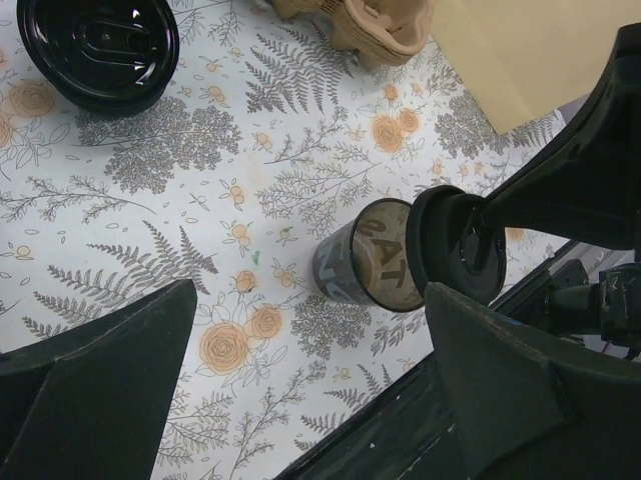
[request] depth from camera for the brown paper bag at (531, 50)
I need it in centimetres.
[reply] Its depth is about 45.1 centimetres.
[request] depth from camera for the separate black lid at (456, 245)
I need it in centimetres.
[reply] Its depth is about 23.4 centimetres.
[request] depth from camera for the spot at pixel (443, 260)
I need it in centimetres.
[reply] Its depth is about 22.6 centimetres.
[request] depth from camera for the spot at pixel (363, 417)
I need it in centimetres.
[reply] Its depth is about 36.7 centimetres.
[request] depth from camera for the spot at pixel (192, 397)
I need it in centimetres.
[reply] Its depth is about 30.2 centimetres.
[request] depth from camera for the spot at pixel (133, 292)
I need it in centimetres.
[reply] Its depth is about 29.7 centimetres.
